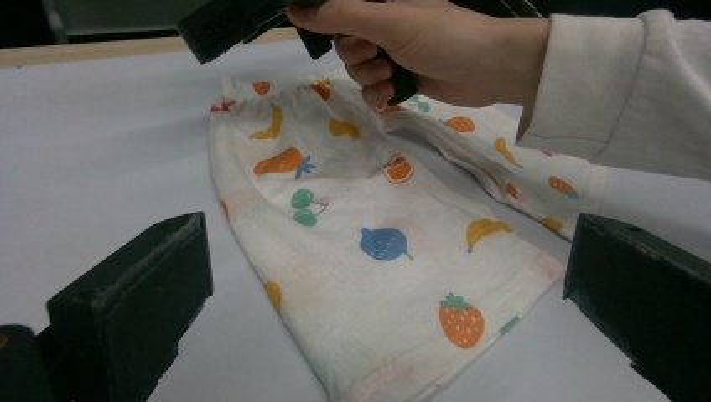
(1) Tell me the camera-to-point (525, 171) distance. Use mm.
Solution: Approx. 310 millimeters.
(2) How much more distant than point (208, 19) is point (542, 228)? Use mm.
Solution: Approx. 65 millimeters.
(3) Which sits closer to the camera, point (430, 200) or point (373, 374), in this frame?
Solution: Point (373, 374).
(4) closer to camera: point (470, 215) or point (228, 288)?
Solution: Point (228, 288).
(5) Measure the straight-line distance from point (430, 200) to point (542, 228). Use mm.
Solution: Approx. 84 millimeters.
